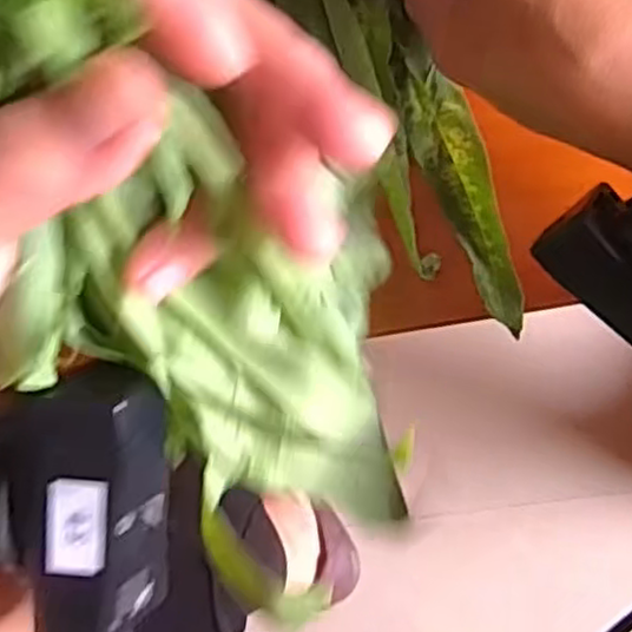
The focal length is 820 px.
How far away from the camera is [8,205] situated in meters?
0.157

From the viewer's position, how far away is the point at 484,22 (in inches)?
9.57

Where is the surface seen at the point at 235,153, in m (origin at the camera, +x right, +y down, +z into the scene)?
(-0.017, -0.036, 0.180)

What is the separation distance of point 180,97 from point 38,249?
4.6 centimetres

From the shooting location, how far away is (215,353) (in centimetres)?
24.0

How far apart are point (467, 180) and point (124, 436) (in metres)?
0.183

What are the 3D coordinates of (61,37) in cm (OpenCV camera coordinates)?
(-4.4, -5.0, 14.9)

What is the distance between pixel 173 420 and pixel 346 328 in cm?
7.0

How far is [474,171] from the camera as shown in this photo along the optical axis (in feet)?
1.076

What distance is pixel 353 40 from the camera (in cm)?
31.0

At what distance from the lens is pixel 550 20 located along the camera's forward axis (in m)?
0.229

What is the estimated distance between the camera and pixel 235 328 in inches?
9.49

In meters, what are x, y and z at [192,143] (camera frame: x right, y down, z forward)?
(-0.025, -0.037, 0.174)

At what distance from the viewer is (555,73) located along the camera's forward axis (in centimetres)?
23.4

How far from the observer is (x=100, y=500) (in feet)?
0.694

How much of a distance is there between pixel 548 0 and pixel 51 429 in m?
0.178
